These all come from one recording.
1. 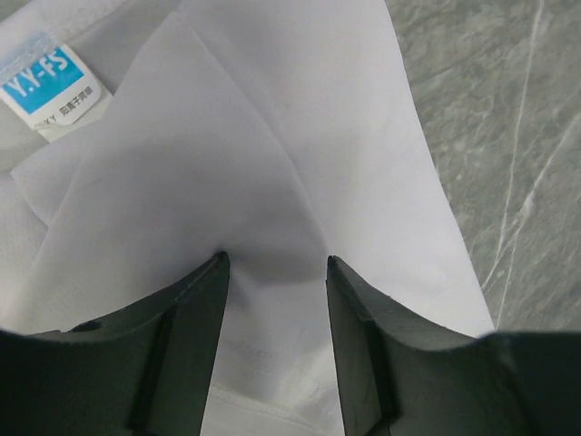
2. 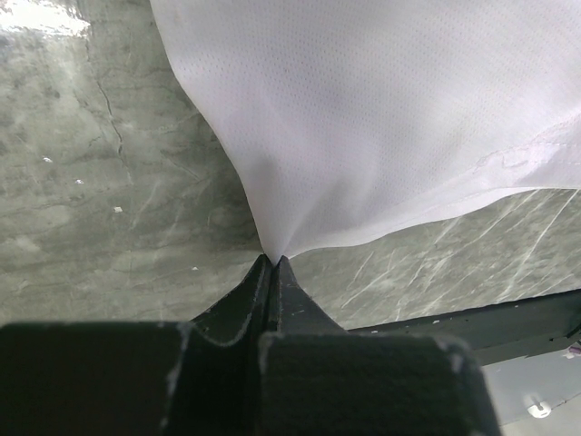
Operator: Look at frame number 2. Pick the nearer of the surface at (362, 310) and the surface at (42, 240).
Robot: The surface at (42, 240).
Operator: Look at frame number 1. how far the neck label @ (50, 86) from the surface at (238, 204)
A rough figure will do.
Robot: ~7 cm.
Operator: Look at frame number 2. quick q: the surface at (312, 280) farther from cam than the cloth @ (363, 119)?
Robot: Yes.
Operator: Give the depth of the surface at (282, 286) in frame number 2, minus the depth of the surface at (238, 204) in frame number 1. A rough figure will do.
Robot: -4 cm.
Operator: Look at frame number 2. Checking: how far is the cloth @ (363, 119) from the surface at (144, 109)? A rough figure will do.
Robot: ~7 cm.
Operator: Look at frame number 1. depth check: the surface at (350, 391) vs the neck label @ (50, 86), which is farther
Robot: The neck label @ (50, 86).
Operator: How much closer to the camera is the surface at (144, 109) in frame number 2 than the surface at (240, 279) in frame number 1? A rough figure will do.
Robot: 6 cm.
